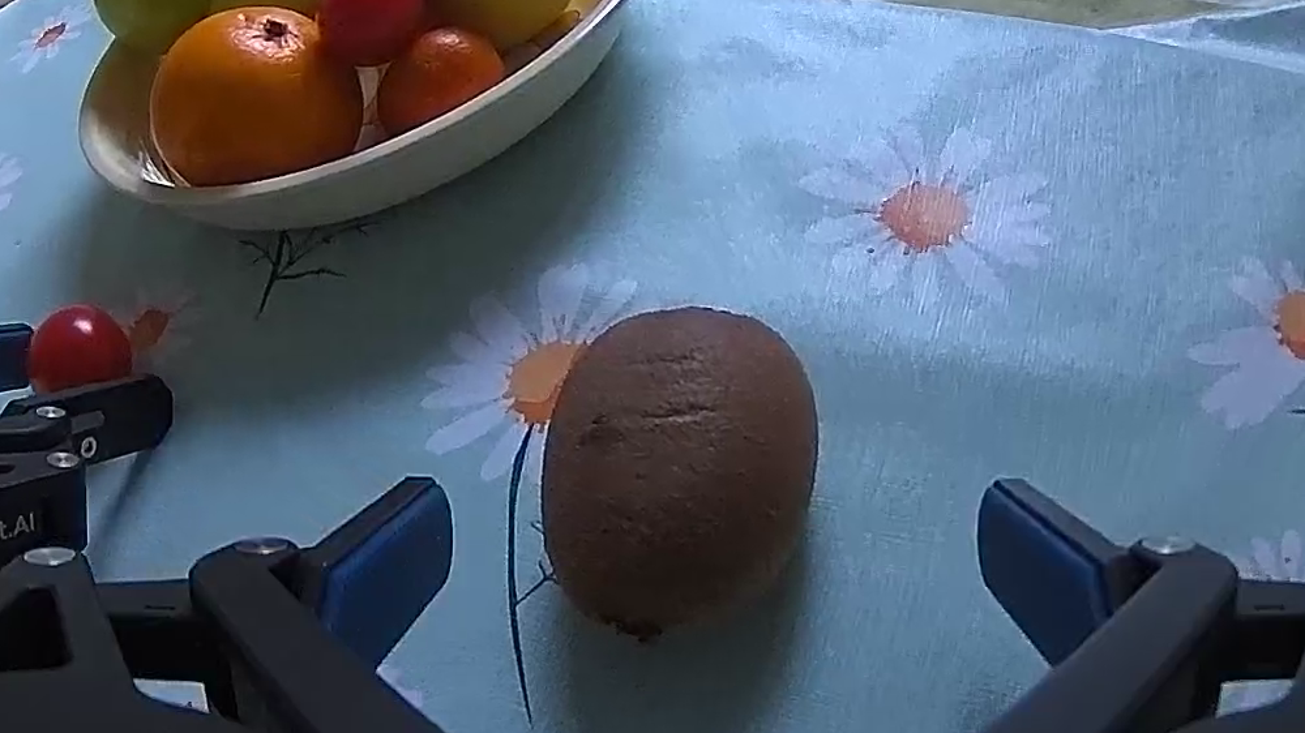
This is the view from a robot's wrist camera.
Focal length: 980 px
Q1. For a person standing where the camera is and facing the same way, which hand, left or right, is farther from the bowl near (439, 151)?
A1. right

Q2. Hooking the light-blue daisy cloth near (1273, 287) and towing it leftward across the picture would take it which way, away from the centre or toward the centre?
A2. toward the centre

